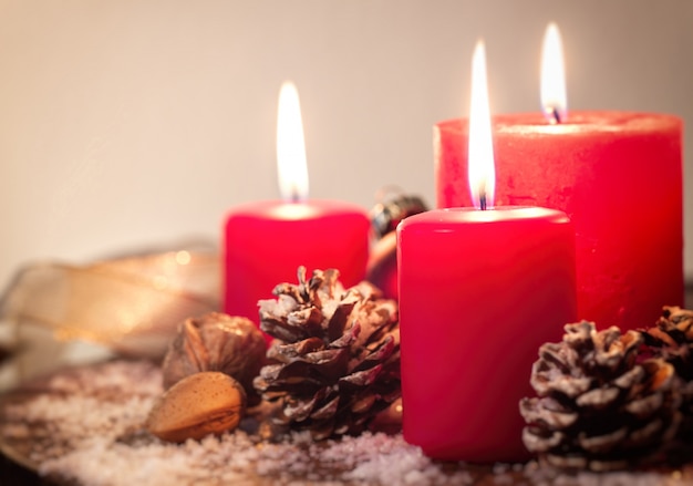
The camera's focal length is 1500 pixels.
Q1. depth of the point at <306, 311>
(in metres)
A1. 0.532

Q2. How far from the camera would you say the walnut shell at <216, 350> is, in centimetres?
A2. 57.4

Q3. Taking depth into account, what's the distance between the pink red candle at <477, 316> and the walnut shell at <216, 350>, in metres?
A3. 0.120

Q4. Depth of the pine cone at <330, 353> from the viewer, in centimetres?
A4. 52.9

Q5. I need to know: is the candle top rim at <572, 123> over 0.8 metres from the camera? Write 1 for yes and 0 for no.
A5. 0

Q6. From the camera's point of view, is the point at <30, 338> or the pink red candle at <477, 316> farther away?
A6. point at <30, 338>

